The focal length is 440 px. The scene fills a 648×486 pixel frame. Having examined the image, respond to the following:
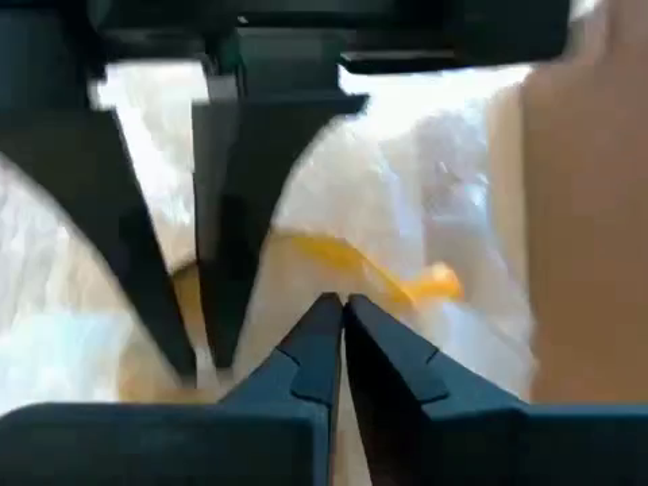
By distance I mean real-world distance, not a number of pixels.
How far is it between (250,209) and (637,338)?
0.170 meters

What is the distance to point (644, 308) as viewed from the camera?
0.176 m

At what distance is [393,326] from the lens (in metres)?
0.085

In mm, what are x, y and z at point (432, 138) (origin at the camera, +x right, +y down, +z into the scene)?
(62, -60, 251)

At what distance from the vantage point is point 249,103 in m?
0.083

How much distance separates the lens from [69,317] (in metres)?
0.199

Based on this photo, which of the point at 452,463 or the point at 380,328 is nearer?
the point at 452,463

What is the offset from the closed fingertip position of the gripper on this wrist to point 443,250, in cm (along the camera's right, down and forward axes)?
(5.6, -1.5, 12.8)

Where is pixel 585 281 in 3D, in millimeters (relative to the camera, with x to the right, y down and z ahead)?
(122, 18, 206)

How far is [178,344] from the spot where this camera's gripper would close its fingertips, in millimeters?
46

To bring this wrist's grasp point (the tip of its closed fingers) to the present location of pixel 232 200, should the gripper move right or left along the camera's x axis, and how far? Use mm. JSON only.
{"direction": "left", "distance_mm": 28}

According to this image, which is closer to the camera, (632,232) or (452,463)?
(452,463)

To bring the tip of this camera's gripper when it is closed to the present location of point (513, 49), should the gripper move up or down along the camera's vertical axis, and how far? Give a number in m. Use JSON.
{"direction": "up", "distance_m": 0.061}

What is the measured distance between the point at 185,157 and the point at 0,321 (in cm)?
11.5

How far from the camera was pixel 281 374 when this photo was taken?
65mm

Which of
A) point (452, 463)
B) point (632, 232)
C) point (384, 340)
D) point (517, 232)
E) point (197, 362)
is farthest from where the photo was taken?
point (517, 232)

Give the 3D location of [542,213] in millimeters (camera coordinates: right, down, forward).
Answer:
(118, -16, 238)

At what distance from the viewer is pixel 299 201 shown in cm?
22.9

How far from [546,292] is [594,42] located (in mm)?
122

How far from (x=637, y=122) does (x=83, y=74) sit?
0.205 m

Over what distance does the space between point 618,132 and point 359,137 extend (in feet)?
0.395

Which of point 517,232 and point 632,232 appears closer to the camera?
point 632,232

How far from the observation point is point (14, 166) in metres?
0.076

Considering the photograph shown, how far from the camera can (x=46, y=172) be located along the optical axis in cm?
7.8

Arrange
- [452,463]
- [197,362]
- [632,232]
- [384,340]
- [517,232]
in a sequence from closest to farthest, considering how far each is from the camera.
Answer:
[452,463]
[384,340]
[197,362]
[632,232]
[517,232]

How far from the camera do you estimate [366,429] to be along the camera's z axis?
0.085 m

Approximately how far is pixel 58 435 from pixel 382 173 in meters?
0.220
